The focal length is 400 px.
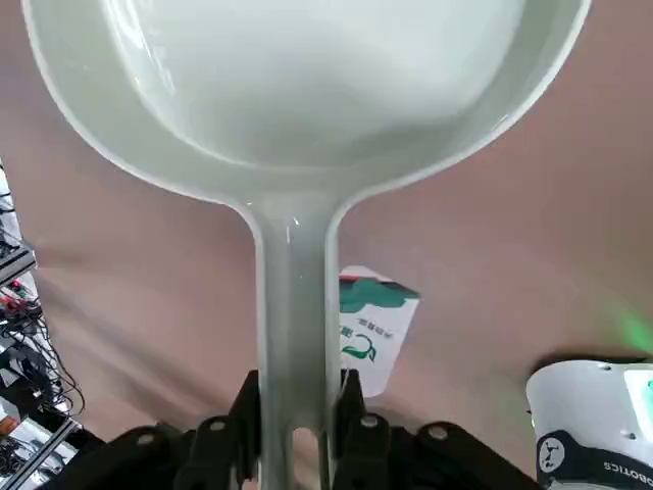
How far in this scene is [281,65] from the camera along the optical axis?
0.631 feet

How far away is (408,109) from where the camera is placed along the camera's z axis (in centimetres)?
18.5

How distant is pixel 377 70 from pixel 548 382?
462 millimetres

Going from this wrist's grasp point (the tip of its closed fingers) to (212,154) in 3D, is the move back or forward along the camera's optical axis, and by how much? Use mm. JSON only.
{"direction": "forward", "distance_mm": 35}

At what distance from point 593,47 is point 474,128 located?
0.240 m

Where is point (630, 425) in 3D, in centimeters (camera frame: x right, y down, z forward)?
(31.0, 18.3, 40.3)

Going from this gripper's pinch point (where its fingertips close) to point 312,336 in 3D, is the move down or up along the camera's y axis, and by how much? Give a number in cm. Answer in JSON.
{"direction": "up", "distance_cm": 2.3}

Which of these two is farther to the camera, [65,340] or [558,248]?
[65,340]

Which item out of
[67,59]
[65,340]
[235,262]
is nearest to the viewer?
[67,59]

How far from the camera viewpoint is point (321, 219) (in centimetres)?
14.7

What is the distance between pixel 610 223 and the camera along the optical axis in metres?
0.375

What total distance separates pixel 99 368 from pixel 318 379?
1.292m

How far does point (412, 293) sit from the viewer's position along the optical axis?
52.6 centimetres

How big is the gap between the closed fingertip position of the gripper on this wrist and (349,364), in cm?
54.2

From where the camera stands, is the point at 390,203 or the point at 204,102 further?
the point at 390,203

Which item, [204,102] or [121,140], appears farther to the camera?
[204,102]

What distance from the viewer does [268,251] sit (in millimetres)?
145

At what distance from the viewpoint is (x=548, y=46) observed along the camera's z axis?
141 mm

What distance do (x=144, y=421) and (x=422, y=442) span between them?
1.484 meters

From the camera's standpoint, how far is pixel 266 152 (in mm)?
190

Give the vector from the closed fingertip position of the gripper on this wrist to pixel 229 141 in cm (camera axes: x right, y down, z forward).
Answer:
(-4.0, -10.6, 3.7)

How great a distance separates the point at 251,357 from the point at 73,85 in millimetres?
698

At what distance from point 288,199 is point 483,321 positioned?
16.96 inches

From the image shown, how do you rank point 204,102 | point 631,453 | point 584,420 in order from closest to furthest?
point 204,102 → point 631,453 → point 584,420

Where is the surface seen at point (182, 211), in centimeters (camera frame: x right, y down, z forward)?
(-22.6, -5.4, 61.2)

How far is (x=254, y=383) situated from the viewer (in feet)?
0.449

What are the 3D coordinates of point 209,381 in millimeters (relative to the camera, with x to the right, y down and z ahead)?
(-280, 318, 931)
